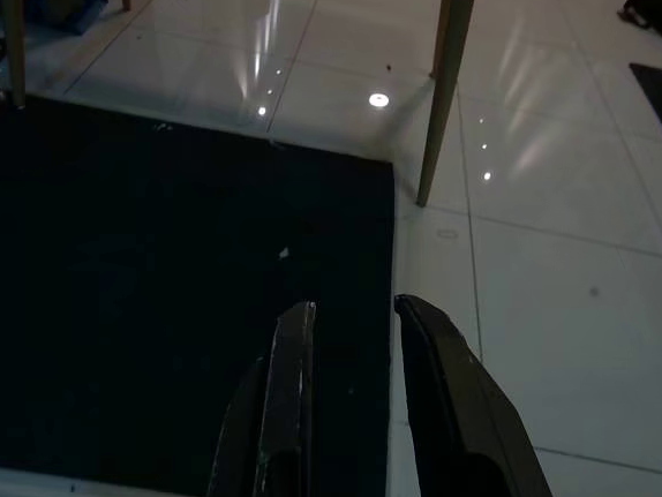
Determine whether pixel (x=441, y=82) is located at a distance greater than 2 meters from the camera.
Options: No | Yes
No
Determine whether pixel (x=272, y=138) is located at a distance greater than 0.54 meters from the camera.
Options: No | Yes
Yes
Determine whether pixel (x=611, y=442) is located at a distance greater than 0.4 meters from the camera.
Options: No | Yes
Yes
Determine whether pixel (x=596, y=391) is located at a distance greater than 0.6 meters from the camera.
Options: No | Yes
Yes
Determine whether pixel (x=645, y=248) is located at a distance greater than 2 meters from the camera.
Options: No | Yes
No
Determine whether pixel (x=621, y=263) is located at a distance greater than 2.2 meters from the camera.
Options: Yes | No
No
How far apart, point to point, are pixel (x=621, y=263) and pixel (x=593, y=347)?
Options: 0.281 meters | 0.130 meters
0.281 meters
